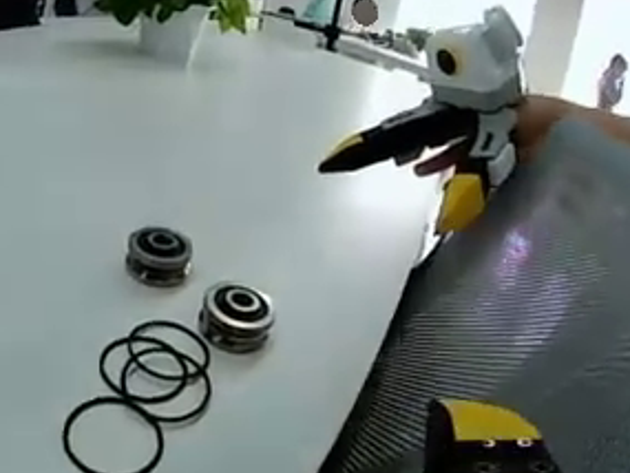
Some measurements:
For my depth test, please say which of the spot at (469,449) and the spot at (69,443) is the farther object.
spot at (69,443)
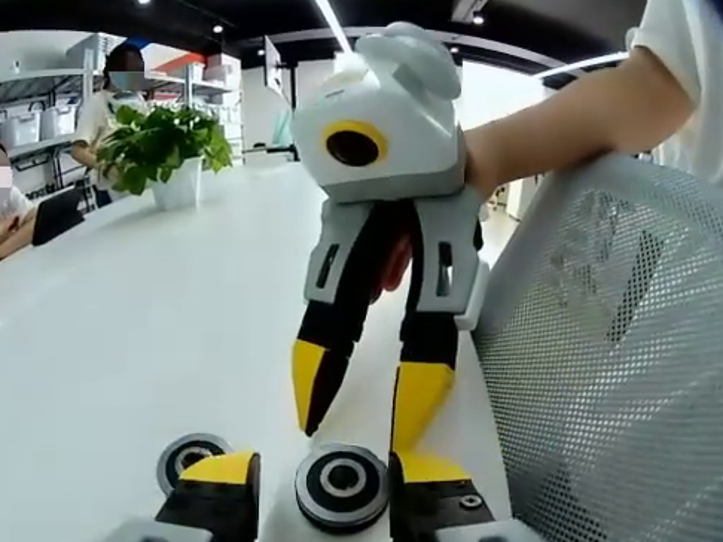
For my depth test, please say which of the spot at (375,440) and the spot at (567,157) is the farther object.
spot at (567,157)
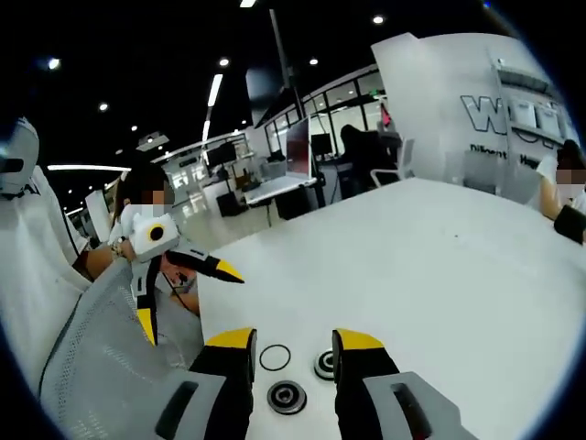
For my depth test, please say which of the spot at (348,207) and the spot at (341,83) is the farther object.
spot at (341,83)
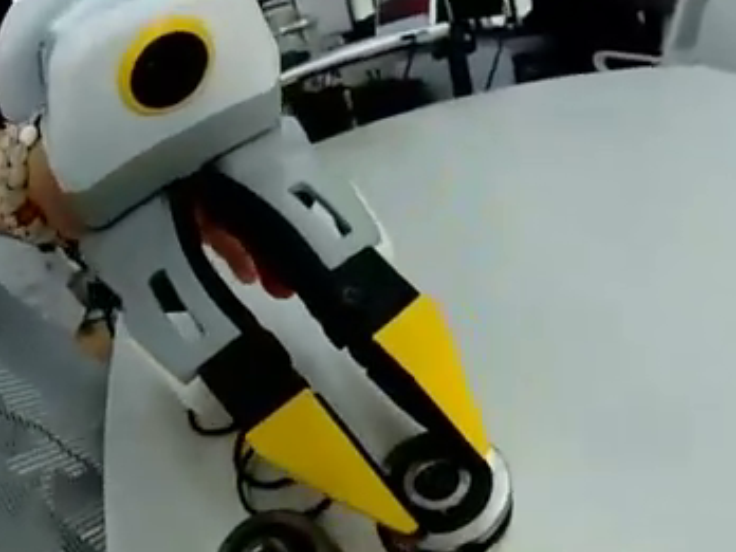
For my depth test, please say which of the spot at (385,204) and the spot at (309,189) is the farther object.
spot at (385,204)
